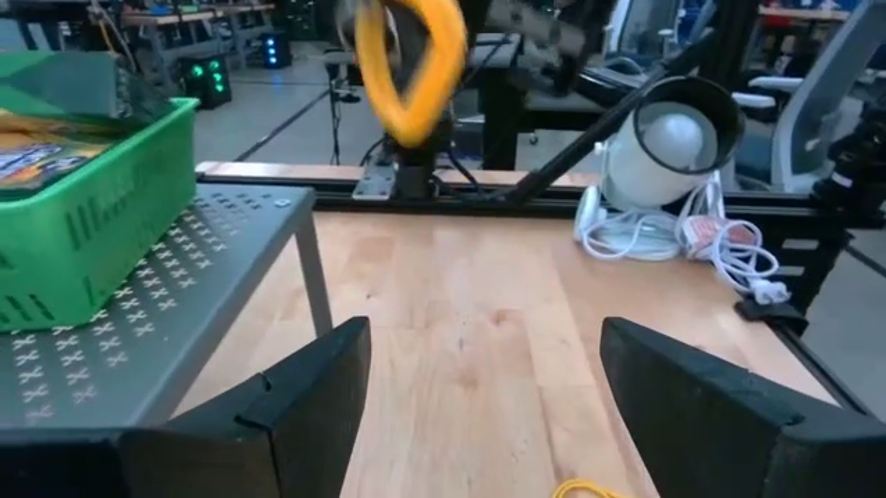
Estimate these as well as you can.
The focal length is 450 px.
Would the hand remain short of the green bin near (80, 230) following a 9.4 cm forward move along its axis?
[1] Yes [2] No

2

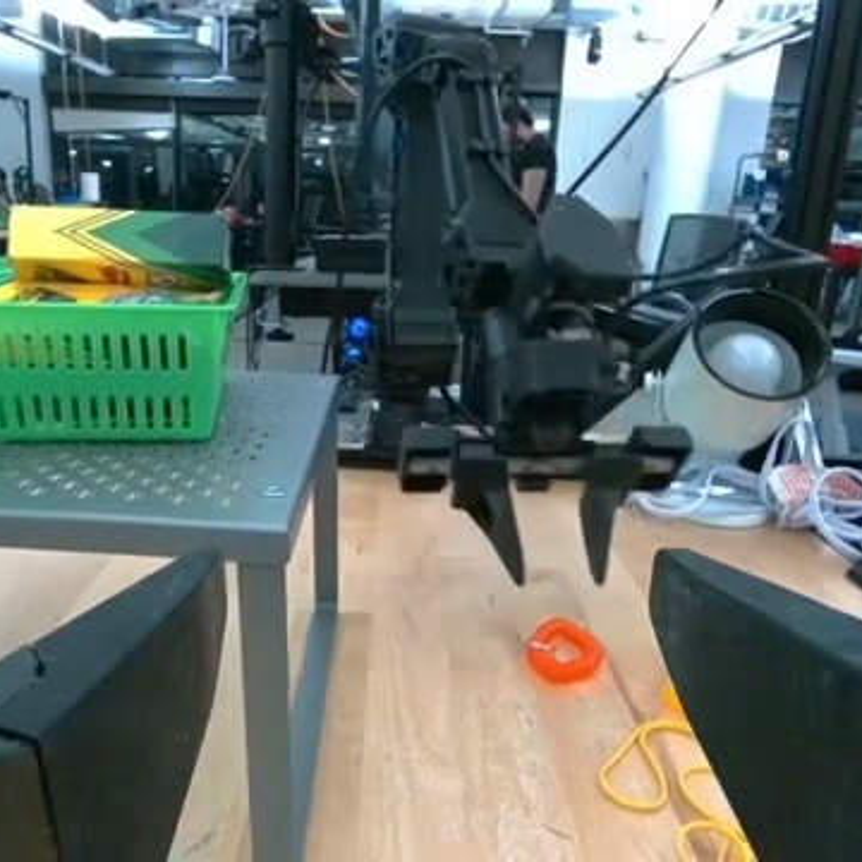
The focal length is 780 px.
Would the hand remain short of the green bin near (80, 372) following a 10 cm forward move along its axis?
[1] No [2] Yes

2

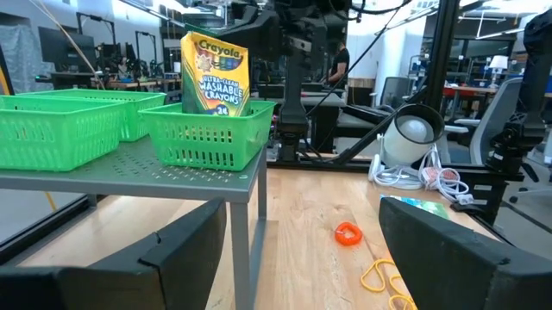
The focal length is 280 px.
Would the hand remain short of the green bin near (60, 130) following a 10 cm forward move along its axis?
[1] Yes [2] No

1

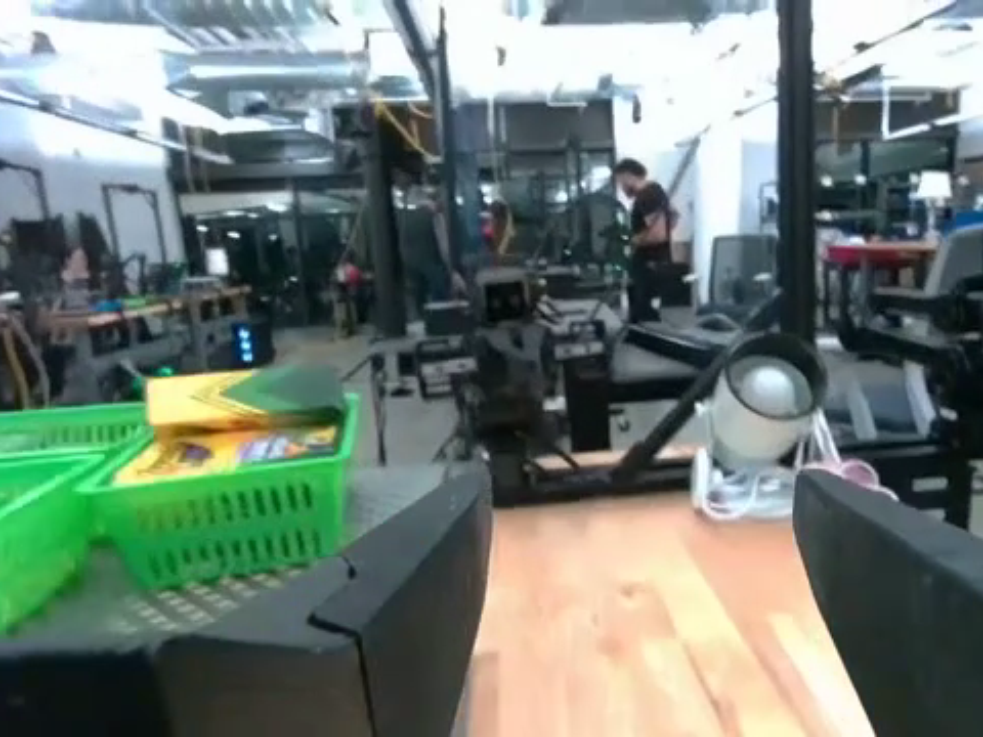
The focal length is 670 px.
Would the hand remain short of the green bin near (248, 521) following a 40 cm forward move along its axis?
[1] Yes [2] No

2

